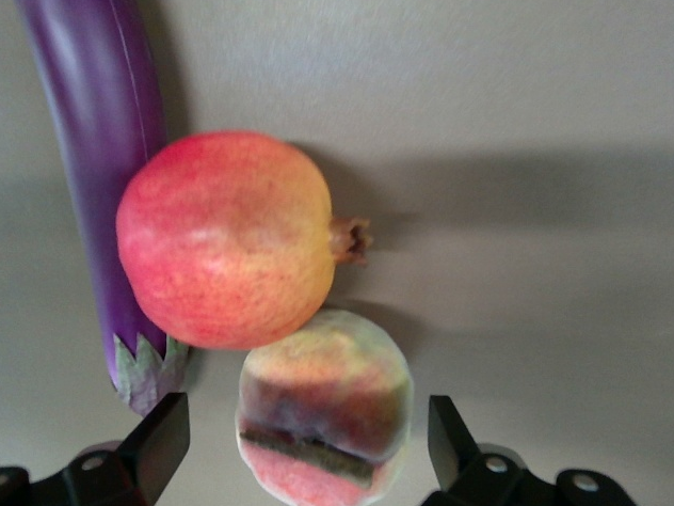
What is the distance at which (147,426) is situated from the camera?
0.409 feet

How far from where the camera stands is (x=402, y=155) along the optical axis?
170mm

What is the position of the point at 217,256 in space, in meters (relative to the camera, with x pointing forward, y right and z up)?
(0.119, -0.035, -0.001)

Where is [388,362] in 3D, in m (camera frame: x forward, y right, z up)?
(0.153, 0.019, -0.041)

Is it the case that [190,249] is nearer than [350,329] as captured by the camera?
Yes

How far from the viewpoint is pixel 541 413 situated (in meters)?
0.198

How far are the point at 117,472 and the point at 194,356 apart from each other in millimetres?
128

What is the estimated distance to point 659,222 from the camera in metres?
0.159

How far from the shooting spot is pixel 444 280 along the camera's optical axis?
0.607 feet

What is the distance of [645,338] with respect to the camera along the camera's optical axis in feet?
0.576

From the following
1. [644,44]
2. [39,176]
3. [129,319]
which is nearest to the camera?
[644,44]

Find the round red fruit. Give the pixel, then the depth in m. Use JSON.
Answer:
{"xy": [226, 237], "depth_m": 0.118}

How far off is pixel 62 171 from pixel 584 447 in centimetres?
29.3

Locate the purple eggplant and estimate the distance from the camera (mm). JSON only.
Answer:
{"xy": [98, 125], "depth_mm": 158}

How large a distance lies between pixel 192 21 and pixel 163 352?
14.7 cm

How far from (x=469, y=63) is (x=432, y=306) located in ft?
0.338

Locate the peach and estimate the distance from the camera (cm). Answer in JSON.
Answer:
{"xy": [323, 424], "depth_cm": 14.6}

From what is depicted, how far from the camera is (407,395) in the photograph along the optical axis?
0.155 metres

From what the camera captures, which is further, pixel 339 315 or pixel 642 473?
pixel 642 473

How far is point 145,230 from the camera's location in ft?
0.401
